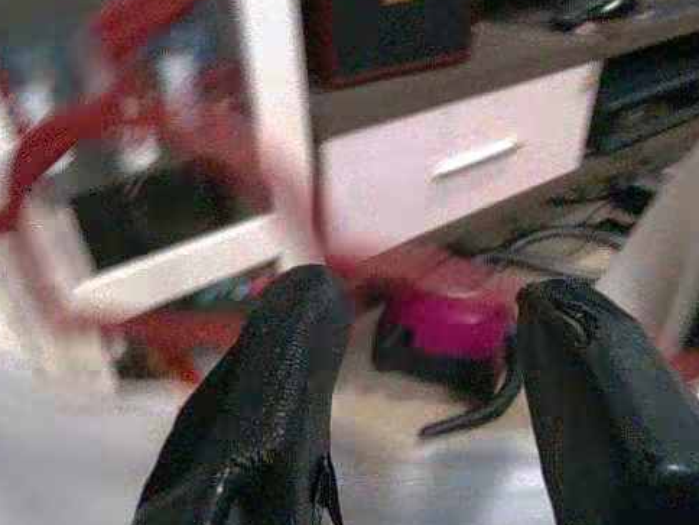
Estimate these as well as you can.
Quick one: depth of the surface at [656, 219] in cm? Return JSON.

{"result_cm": 40}

is the surface at [461, 25] further away than 200 centimetres from cam
Return JSON.

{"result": false}

When you look at this picture and think about how far things are from the camera, which would you say is nearer, the surface at [468, 204] or the surface at [292, 457]? Return JSON.

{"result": "surface at [292, 457]"}

Not the pixel distance, the real one: how far is the surface at [666, 200] from the surface at [273, 107] in cm? Return JSON.

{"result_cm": 47}

Report the depth difference of the surface at [445, 418] with respect to the surface at [273, 107]. (in cm) Return JSON.

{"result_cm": 37}

